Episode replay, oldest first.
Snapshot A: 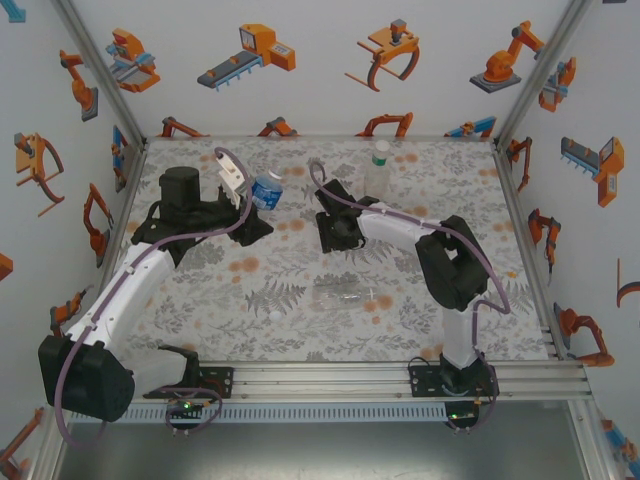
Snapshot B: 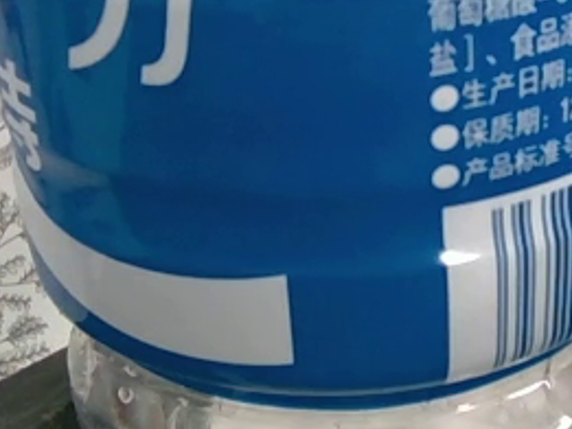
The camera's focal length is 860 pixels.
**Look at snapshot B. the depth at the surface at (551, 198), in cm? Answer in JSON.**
{"value_cm": 6.2}

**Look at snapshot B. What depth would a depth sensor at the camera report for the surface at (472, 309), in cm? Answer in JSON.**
{"value_cm": 6.3}

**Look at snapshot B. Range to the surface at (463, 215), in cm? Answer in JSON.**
{"value_cm": 6.0}

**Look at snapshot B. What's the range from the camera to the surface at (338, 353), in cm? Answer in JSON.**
{"value_cm": 6.4}

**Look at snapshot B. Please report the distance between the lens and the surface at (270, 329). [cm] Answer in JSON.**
{"value_cm": 6.5}

